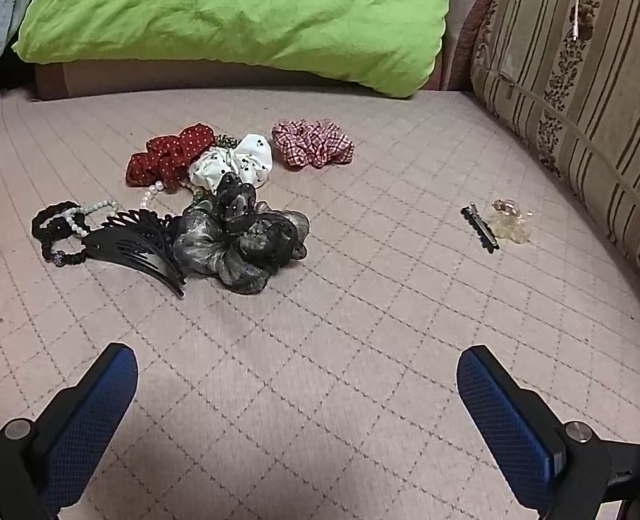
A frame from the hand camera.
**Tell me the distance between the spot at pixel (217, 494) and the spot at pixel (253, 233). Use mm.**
It comes to 176 millimeters.

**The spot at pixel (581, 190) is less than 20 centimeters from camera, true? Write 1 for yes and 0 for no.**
0

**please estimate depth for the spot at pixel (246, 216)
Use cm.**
It's 28.1 centimeters away.

